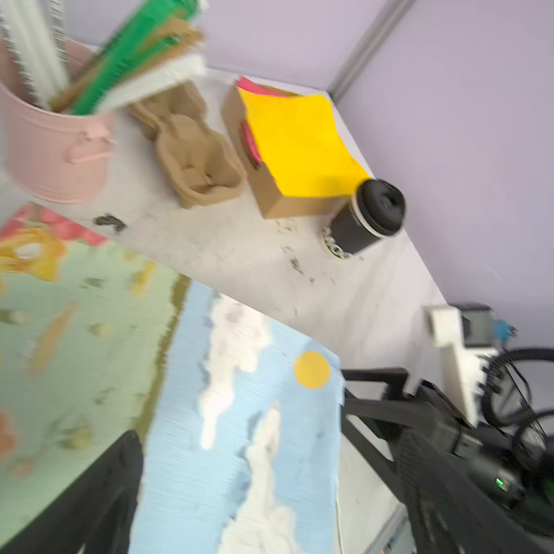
Which side should the gripper move toward to increase its distance from the lid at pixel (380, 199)? Left.
Is the cardboard box at pixel (275, 204) to the left or right of the lid in the image? Left.
